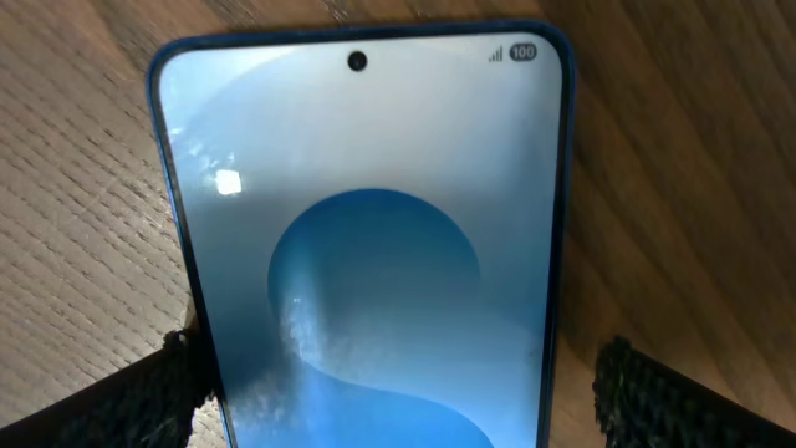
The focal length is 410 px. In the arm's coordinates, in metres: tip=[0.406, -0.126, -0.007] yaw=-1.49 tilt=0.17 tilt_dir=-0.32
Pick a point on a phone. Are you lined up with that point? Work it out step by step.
Phone: at (366, 143)
Where the gripper would land: (397, 367)
Error right in the picture ~ -0.007 m
Error up in the picture ~ 0.053 m
Picture right, in the arm's axes = (cos(yaw), sin(yaw)) = (cos(-1.49), sin(-1.49)) = (0.081, -0.997)
Picture up, in the arm's axes = (-sin(yaw), cos(yaw)) = (0.997, 0.081)
Move = error right * picture right + error up * picture up = -0.007 * (0.081, -0.997) + 0.053 * (0.997, 0.081) = (0.052, 0.011) m
Goal = tip + move = (0.406, -0.126) + (0.052, 0.011) = (0.458, -0.115) m
Distance to move = sqrt(0.052**2 + 0.011**2) = 0.053 m
Lined up (within 0.02 m)? 0.053 >= 0.02, so no
